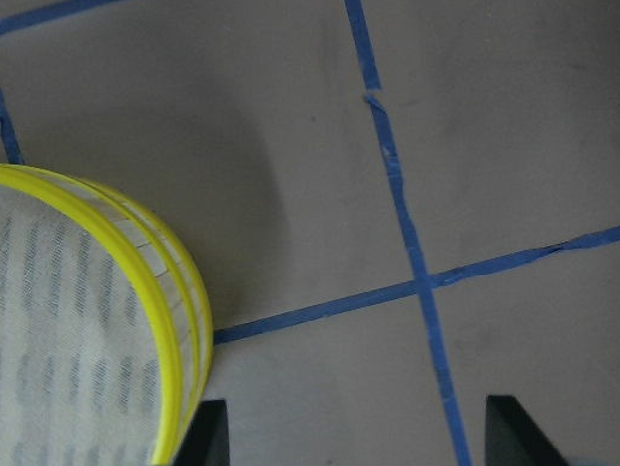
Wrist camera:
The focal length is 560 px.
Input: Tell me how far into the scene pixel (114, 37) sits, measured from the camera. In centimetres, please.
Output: 36.1 cm
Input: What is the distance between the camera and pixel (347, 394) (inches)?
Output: 15.5 in
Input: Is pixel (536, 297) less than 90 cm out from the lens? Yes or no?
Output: yes
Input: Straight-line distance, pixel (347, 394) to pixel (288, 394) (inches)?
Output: 1.6 in
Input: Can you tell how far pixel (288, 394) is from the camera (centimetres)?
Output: 39.4 cm
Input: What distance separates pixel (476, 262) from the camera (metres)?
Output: 0.373 m
